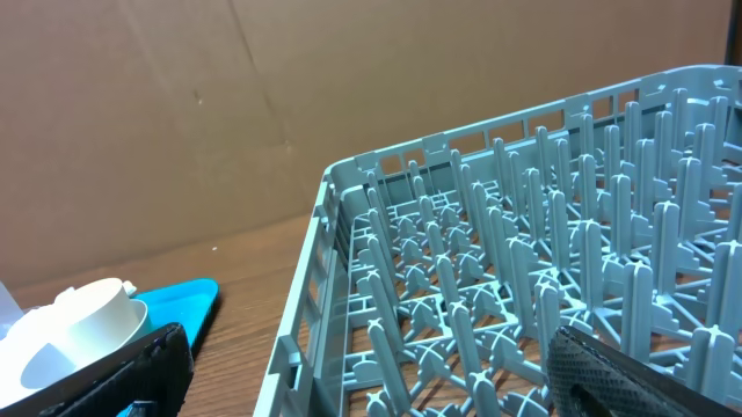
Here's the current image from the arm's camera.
**is the dish rack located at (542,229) on the gripper's right side**
Yes.

**What is the projected distance from the fingertips to the dish rack along the approach direction?**
~267 mm.

